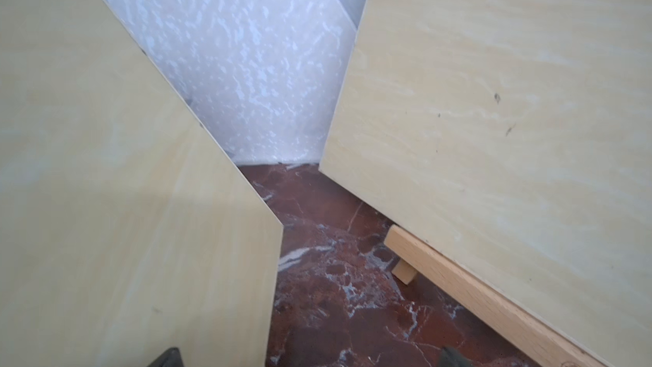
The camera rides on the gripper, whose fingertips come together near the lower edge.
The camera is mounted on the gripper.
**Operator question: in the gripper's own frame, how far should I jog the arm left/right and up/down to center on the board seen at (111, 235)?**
3.1 inches left, 1.3 inches up

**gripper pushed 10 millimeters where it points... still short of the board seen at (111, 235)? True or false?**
True

